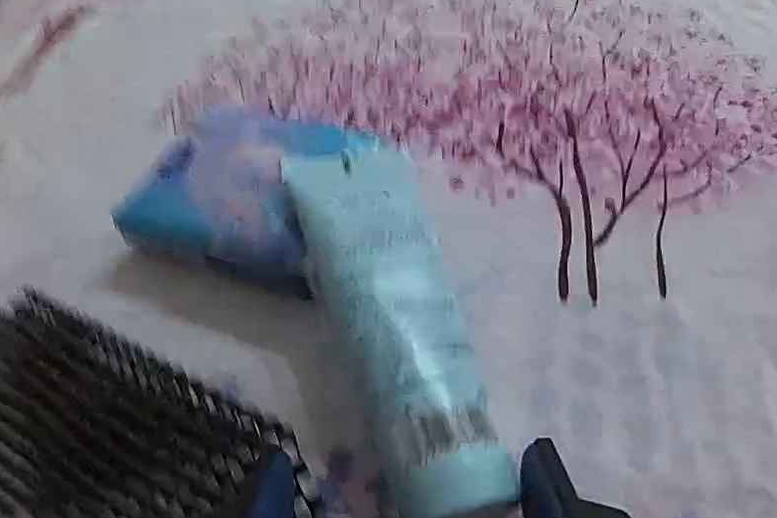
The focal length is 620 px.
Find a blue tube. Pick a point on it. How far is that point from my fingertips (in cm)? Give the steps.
Where the fingertips would meet: pixel (417, 476), depth ≈ 12.9 cm
Blue tube: pixel (375, 265), depth ≈ 13.6 cm
Ahead = object depth - fingertip depth = 13.6 - 12.9 = 0.7 cm
Right of the fingertips ≈ -0.9 cm
Down from the fingertips ≈ -4.6 cm
Straight-line distance = sqrt(ahead^2 + right^2 + down^2) = sqrt(0.7^2 + (-0.9)^2 + (-4.6)^2) = 4.7 cm
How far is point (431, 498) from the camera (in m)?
0.11
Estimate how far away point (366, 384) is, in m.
0.12
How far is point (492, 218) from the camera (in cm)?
17.7
